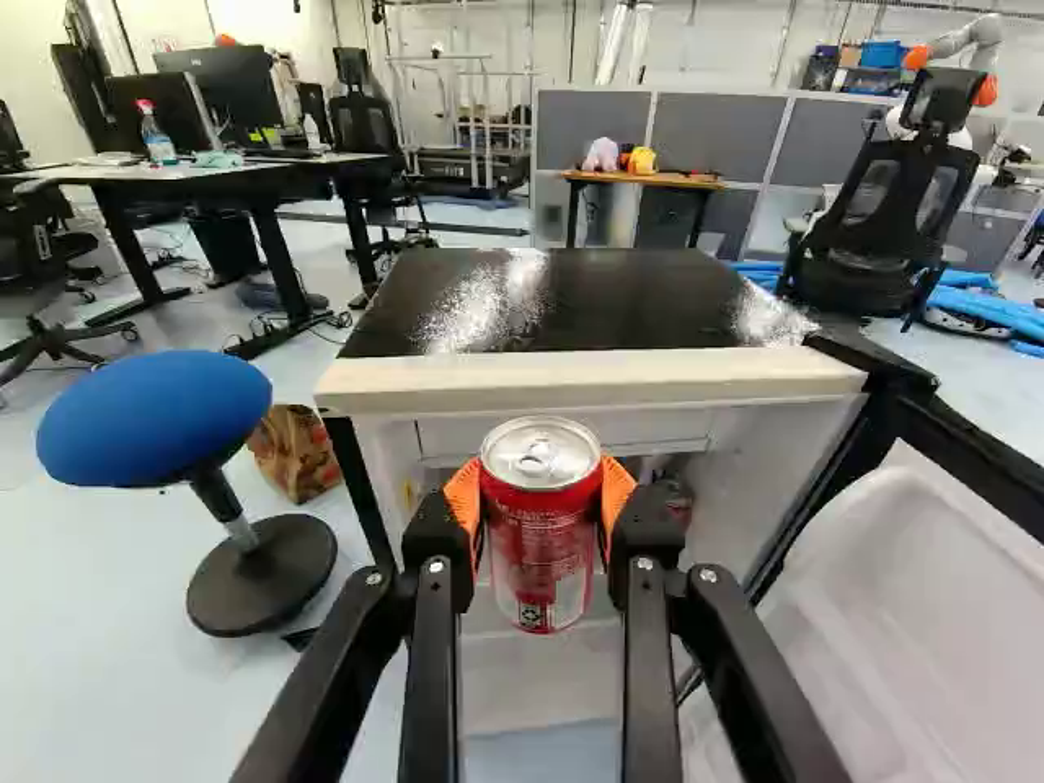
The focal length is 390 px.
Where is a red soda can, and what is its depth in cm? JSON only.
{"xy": [542, 460], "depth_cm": 17.0}
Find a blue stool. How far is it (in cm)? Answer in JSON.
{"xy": [157, 420], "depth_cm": 56.8}
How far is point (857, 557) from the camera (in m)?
0.308
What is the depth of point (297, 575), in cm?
88.5
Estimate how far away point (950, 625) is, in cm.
26.4
